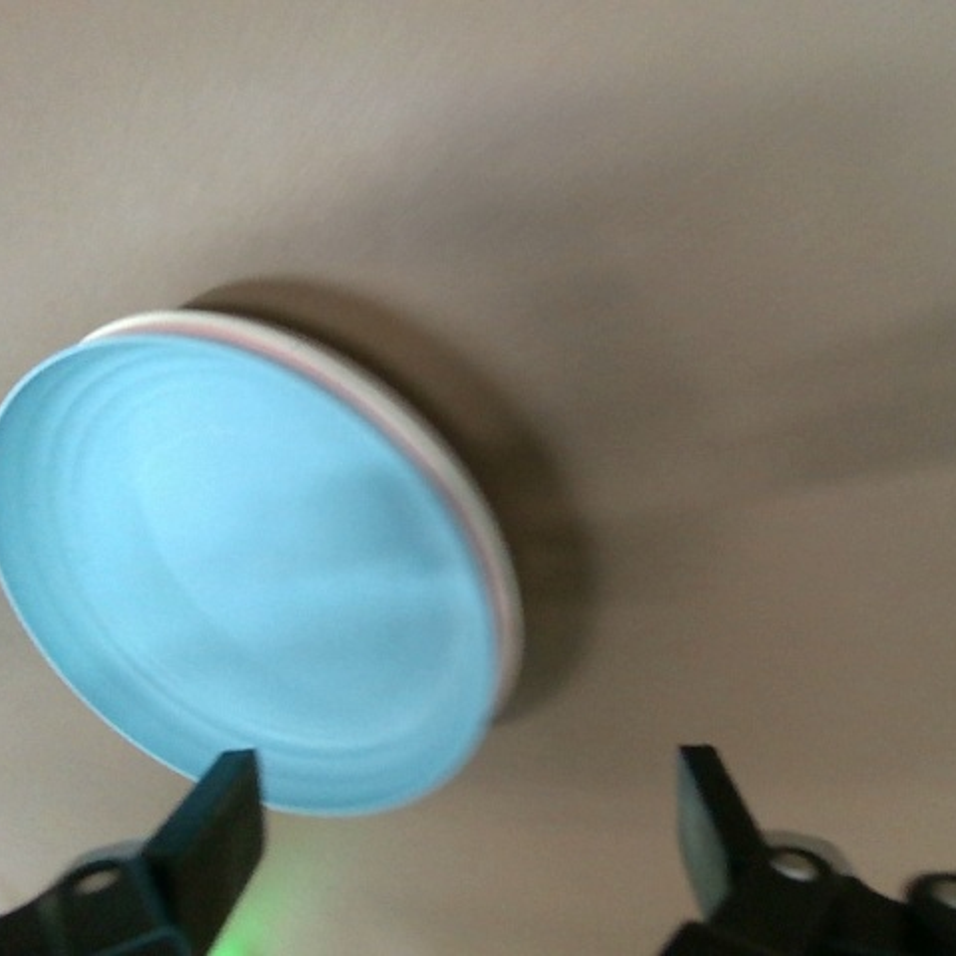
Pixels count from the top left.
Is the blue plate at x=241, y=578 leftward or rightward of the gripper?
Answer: left
